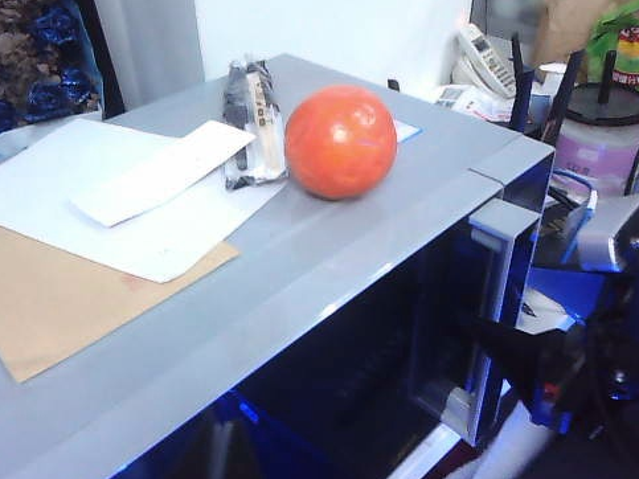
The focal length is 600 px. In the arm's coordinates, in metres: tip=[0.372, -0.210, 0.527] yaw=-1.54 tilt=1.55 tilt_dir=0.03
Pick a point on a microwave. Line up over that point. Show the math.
Microwave: pixel (244, 307)
Where the gripper would land: below the picture
Gap right in the picture ≈ -0.027 m
Gap up in the picture ≈ 0.198 m
Picture right, in the arm's axes = (cos(yaw), sin(yaw)) = (cos(-1.54), sin(-1.54)) = (0.031, -1.000)
Picture up, in the arm's axes = (-sin(yaw), cos(yaw)) = (1.000, 0.031)
Move = gap right × picture right + gap up × picture up = -0.027 × (0.031, -1.000) + 0.198 × (1.000, 0.031) = (0.197, 0.033) m
Target = tip + move = (0.372, -0.210) + (0.197, 0.033) = (0.569, -0.177) m
Distance to move = √(0.197² + 0.033²) = 0.200 m
Already lined up (within 0.02 m)? 0.200 ≥ 0.02, so no
